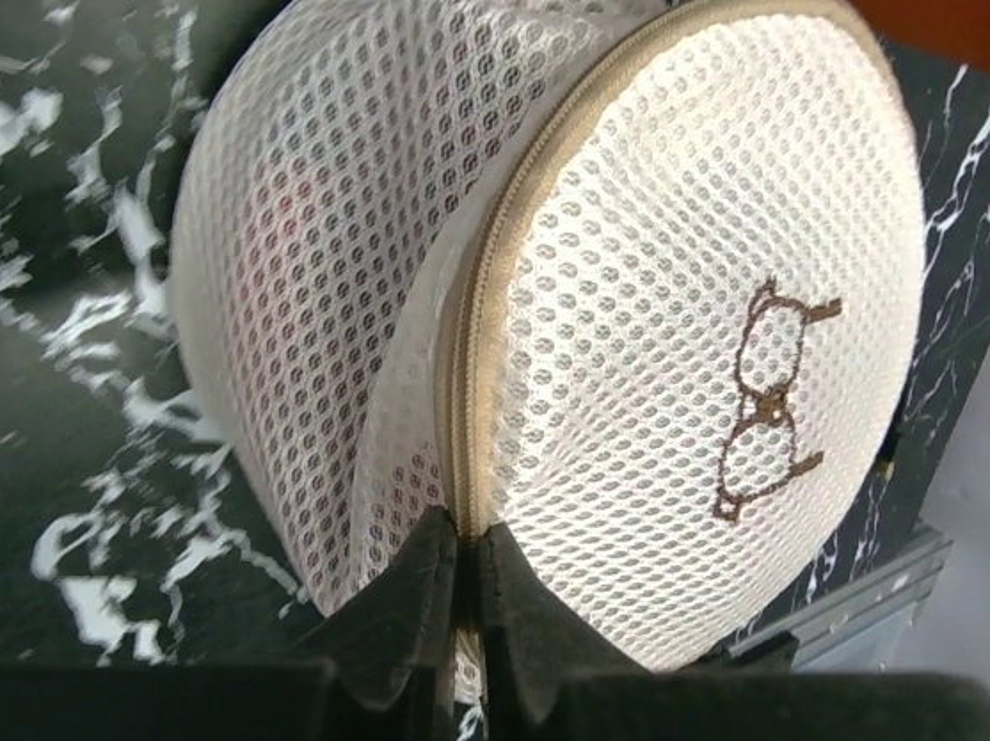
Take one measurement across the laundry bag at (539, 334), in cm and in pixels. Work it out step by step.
Actual span ≈ 18.3 cm
Edge pixels: (178, 334), (914, 334)
Apparent span = 914 - 178 = 736 px
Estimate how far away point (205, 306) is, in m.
0.169
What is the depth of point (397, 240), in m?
0.142
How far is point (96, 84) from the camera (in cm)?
16.7
